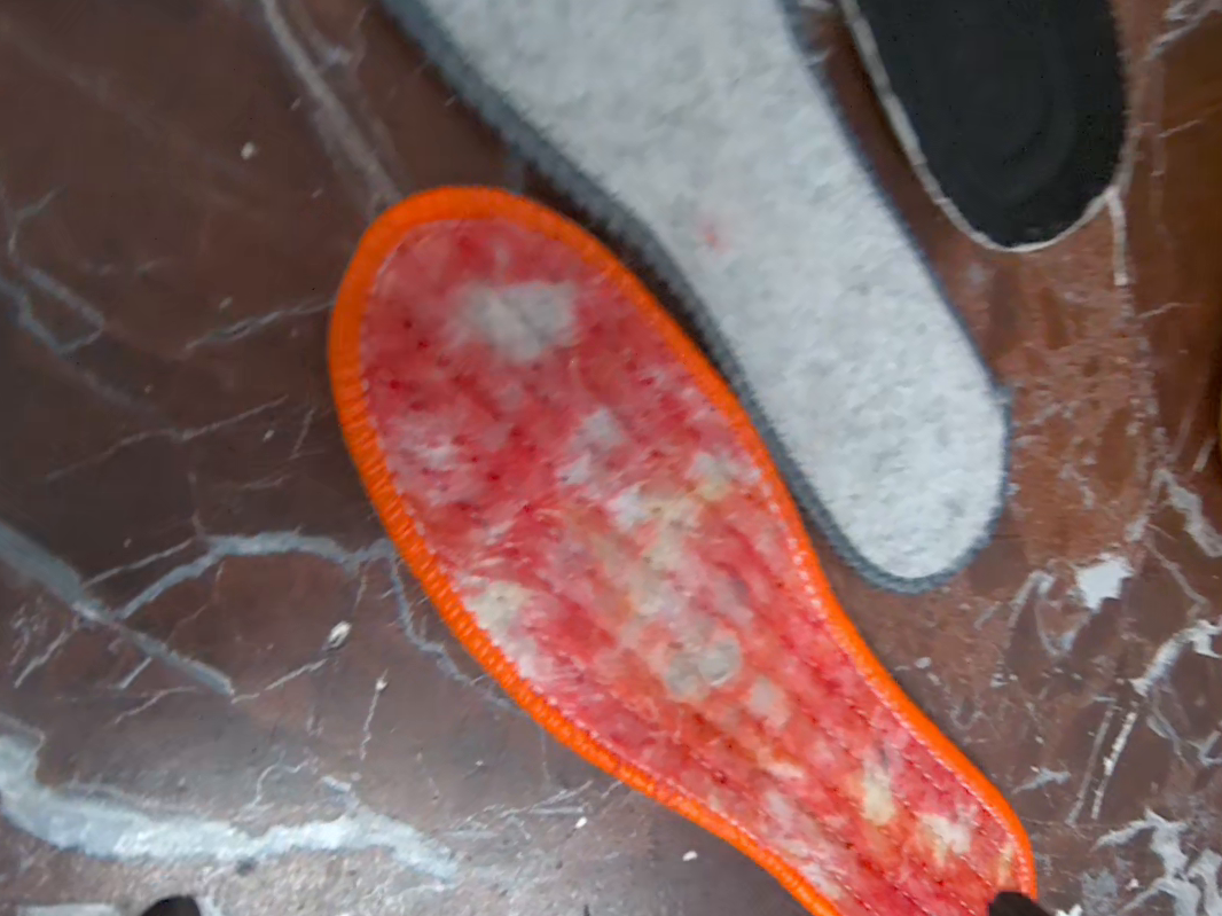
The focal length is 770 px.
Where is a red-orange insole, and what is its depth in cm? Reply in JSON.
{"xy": [644, 577], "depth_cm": 16.3}
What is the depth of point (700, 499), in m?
0.17
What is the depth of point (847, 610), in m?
0.19
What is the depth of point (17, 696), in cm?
13.3
